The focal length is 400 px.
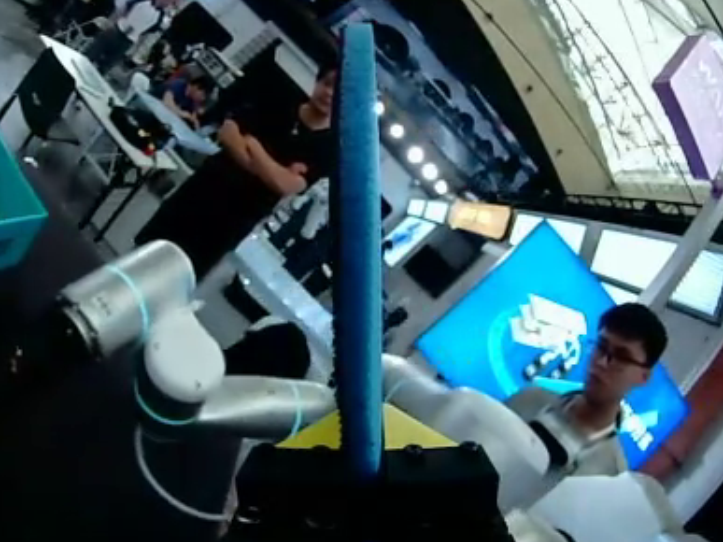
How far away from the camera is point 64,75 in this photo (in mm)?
1347

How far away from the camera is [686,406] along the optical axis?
1108 millimetres

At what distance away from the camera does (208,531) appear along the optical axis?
570mm

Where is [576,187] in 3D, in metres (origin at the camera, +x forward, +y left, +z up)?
(5.547, -3.420, 1.301)

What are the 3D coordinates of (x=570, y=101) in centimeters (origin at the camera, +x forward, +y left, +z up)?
(486.6, -308.3, 247.5)

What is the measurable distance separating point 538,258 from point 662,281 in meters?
0.890

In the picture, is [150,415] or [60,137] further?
[60,137]

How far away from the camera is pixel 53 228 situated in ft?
2.529

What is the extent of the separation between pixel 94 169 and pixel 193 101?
125.1 cm

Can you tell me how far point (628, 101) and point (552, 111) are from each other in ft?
4.214

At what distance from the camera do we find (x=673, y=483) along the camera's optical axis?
1.276 meters

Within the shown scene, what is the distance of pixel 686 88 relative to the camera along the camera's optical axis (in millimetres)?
1257

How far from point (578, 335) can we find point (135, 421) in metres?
1.340

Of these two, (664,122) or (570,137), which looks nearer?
(664,122)

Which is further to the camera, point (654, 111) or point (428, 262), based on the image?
point (428, 262)

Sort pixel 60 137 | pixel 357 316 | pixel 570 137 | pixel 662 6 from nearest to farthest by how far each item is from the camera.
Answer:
pixel 357 316 < pixel 60 137 < pixel 662 6 < pixel 570 137

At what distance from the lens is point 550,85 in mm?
4826

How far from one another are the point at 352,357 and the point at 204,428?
46.0 cm

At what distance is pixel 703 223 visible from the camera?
147.9 centimetres

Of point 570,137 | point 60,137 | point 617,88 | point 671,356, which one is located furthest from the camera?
point 570,137

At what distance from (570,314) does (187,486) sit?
1260 millimetres

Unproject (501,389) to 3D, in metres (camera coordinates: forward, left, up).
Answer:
(1.265, -0.480, -0.414)

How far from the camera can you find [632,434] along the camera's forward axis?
3.744 feet
